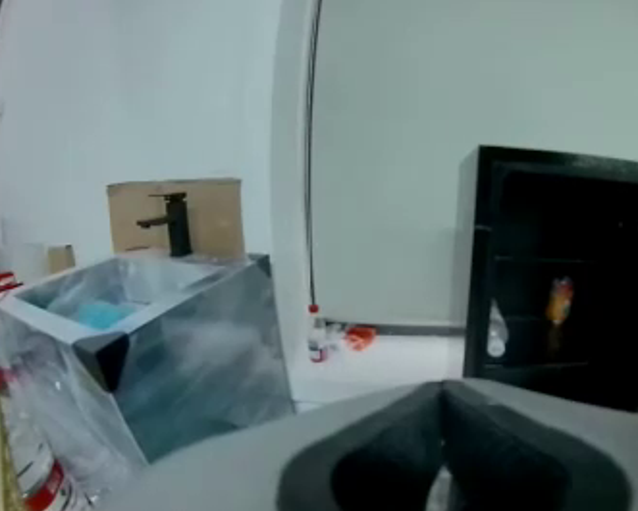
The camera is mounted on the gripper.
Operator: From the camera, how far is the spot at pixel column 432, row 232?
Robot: 90 centimeters
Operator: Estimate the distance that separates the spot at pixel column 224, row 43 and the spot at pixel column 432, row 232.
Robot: 86 centimeters
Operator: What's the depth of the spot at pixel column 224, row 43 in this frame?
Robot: 75 centimeters
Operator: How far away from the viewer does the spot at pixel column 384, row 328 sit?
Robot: 112 centimeters
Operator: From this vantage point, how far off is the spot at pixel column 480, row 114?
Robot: 74 centimeters
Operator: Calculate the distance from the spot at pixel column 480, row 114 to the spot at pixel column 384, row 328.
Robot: 87 centimeters
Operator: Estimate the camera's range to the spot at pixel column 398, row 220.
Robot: 93 centimeters
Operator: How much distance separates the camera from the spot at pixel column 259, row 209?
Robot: 83 centimeters
